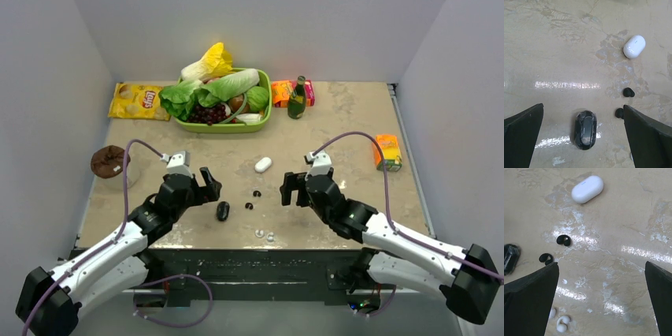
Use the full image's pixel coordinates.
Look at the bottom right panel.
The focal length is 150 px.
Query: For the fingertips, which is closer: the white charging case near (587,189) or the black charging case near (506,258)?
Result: the white charging case
